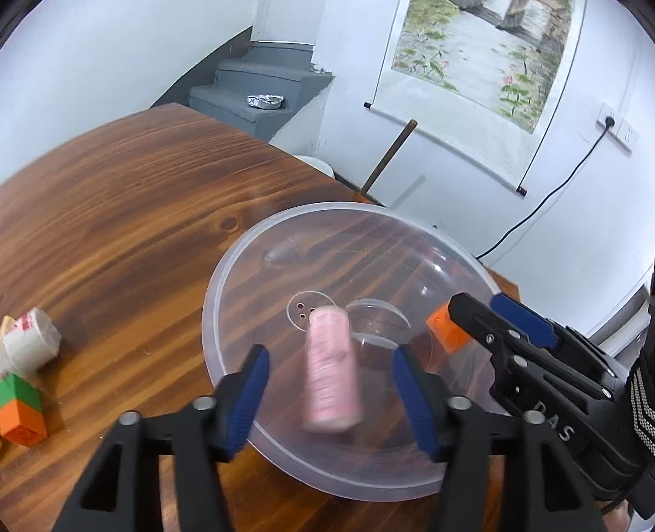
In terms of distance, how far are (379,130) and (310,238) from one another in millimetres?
1122

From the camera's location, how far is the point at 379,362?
6.81 inches

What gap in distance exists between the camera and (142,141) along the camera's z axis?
36.3 centimetres

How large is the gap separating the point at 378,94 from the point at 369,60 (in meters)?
0.186

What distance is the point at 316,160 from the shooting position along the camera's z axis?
4.478ft

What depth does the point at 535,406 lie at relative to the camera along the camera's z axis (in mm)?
68

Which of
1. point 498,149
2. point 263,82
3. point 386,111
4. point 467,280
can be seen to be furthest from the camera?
point 263,82

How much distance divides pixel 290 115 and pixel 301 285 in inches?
49.89

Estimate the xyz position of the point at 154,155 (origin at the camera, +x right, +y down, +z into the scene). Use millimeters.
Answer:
(-266, -175, 327)

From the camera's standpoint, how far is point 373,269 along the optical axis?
0.770ft

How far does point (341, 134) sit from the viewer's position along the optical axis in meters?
1.293

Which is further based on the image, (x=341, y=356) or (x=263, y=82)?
(x=263, y=82)

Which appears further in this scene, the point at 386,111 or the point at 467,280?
the point at 386,111

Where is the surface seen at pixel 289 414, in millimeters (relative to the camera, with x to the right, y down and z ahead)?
(-22, 86, 139)

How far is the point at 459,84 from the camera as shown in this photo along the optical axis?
0.771 metres

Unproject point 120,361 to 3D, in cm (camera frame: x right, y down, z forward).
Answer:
(-13.9, 6.2, 13.2)

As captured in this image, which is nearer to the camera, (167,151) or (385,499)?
(385,499)

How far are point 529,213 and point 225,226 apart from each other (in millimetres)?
1041

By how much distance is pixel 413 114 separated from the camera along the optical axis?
977 millimetres

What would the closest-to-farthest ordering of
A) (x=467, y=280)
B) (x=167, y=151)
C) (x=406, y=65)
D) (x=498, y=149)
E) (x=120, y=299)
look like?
(x=120, y=299), (x=467, y=280), (x=167, y=151), (x=498, y=149), (x=406, y=65)

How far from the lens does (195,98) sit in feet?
4.602

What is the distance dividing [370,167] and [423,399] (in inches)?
51.87

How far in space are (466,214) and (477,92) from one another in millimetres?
519
